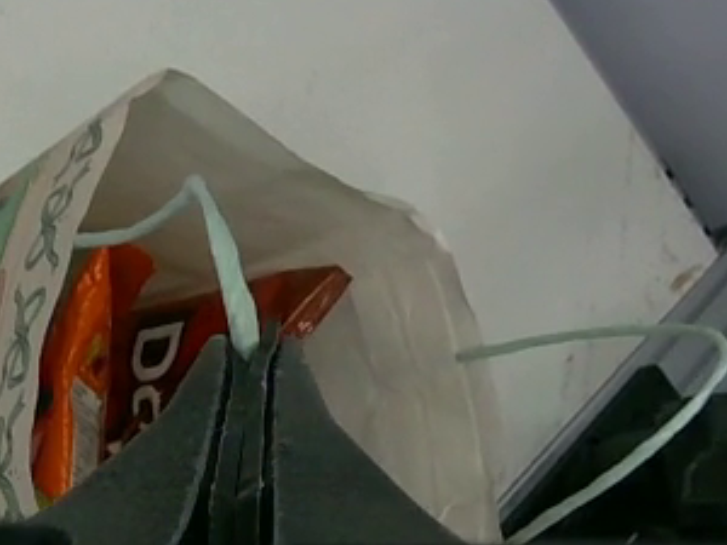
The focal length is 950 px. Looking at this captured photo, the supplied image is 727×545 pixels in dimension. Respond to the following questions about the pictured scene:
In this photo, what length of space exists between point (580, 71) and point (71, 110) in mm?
433

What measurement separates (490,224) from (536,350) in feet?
0.312

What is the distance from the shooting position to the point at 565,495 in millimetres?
642

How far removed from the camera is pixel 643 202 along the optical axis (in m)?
0.782

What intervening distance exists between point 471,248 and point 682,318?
20.0cm

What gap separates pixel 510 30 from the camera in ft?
2.483

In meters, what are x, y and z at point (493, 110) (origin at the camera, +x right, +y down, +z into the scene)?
(0.097, -0.123, 0.720)

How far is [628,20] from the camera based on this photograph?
2.658ft

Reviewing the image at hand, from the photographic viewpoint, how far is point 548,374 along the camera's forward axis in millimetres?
677

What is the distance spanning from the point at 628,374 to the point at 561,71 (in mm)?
248

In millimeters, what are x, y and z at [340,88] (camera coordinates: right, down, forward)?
(-17, -127, 649)

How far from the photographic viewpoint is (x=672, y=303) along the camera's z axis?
2.500 ft

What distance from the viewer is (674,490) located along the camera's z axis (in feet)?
1.817

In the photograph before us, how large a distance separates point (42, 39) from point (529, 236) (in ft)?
1.205

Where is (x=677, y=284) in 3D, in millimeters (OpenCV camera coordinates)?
(251, 9, 775)

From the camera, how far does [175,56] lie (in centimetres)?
58.7

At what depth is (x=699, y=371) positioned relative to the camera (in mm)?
753
